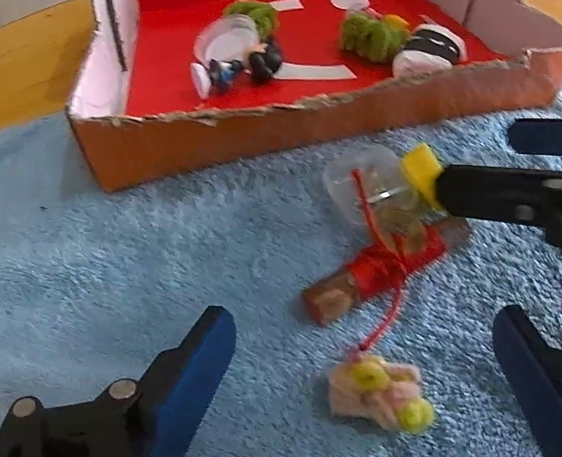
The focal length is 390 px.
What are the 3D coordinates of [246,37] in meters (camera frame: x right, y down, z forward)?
(-0.027, -0.119, 0.225)

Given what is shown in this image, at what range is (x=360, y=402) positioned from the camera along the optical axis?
109 millimetres

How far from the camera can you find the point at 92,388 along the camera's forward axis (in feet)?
0.410

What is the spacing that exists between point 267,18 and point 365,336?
207 millimetres

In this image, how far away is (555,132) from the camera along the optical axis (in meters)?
0.143

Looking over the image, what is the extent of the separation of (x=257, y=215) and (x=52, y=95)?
201mm

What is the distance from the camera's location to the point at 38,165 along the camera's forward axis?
0.191m

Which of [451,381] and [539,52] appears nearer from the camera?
[451,381]

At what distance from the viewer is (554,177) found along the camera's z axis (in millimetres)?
92

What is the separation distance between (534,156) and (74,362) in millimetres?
244

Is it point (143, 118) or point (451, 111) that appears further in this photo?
point (451, 111)

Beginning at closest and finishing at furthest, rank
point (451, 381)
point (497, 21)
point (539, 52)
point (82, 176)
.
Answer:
point (451, 381), point (539, 52), point (82, 176), point (497, 21)

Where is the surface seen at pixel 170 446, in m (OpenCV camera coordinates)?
(-0.026, 0.046, 0.072)

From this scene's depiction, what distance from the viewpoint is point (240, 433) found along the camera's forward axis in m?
0.117

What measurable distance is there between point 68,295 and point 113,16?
174 millimetres

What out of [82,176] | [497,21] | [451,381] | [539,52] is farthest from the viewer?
[497,21]

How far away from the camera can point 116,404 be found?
75mm

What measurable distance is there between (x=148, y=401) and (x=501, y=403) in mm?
115

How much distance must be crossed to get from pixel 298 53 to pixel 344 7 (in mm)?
93

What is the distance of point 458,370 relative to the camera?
123mm

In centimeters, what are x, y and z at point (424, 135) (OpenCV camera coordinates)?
(7.3, -4.8, 18.5)

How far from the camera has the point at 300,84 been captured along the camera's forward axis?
211 millimetres

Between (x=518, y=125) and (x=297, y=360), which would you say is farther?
(x=518, y=125)
